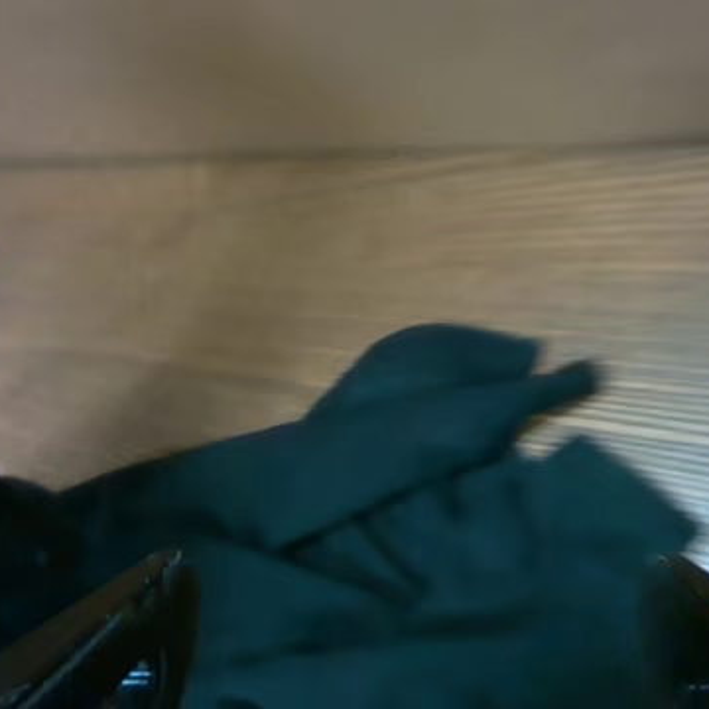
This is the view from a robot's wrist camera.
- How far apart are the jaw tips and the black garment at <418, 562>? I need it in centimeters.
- 19.3 centimeters
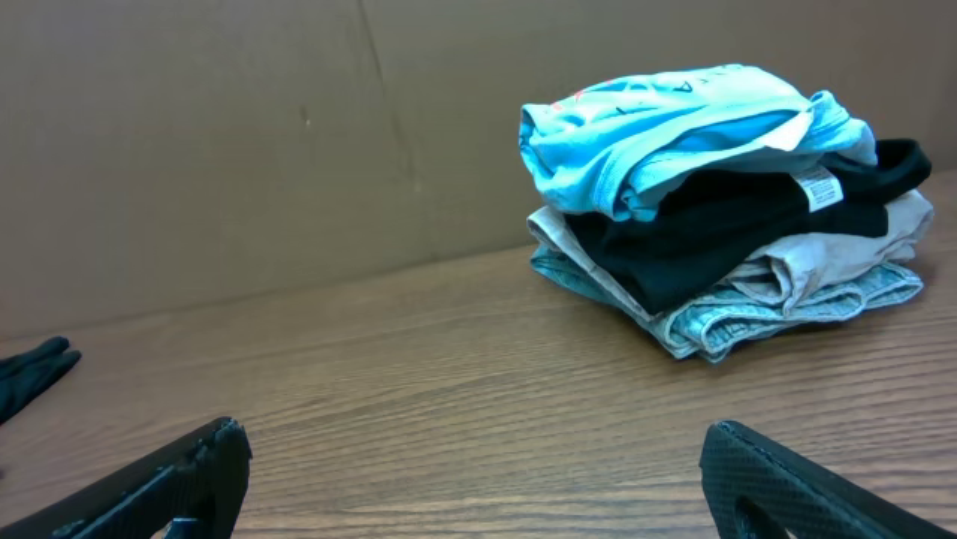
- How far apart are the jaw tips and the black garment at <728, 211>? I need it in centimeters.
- 29.9 centimeters
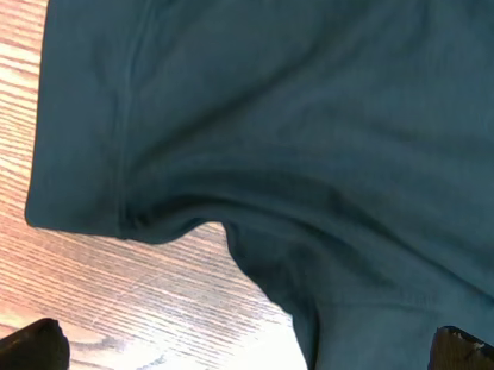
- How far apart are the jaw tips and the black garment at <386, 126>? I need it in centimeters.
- 17.7 centimeters
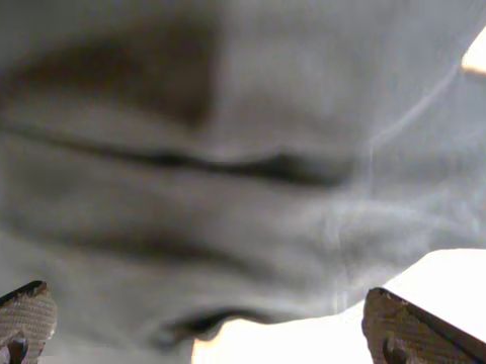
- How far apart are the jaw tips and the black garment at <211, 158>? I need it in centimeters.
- 8.8 centimeters
